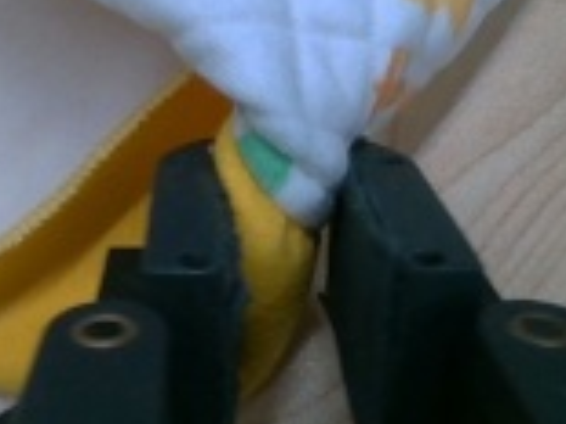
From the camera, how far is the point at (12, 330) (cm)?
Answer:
9.1 cm
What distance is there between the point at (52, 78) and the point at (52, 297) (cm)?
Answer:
2.7 cm
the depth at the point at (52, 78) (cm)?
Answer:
9.7 cm
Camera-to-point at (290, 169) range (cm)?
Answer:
8.6 cm
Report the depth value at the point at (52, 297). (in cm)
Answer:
9.3 cm
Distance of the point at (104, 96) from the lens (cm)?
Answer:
9.6 cm
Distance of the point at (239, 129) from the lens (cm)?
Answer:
8.7 cm
